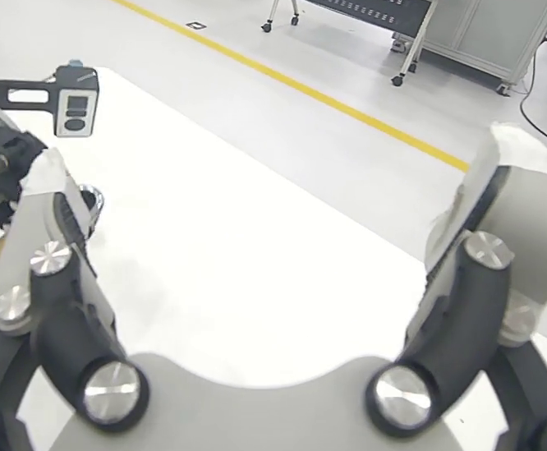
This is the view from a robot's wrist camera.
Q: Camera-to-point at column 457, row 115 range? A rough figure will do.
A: 228cm
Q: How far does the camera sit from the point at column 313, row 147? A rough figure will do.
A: 179cm
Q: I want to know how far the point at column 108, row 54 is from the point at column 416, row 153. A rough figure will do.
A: 176cm
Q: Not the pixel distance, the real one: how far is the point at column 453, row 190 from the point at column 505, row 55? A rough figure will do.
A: 150cm
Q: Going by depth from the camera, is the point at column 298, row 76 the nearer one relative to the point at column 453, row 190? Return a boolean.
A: false
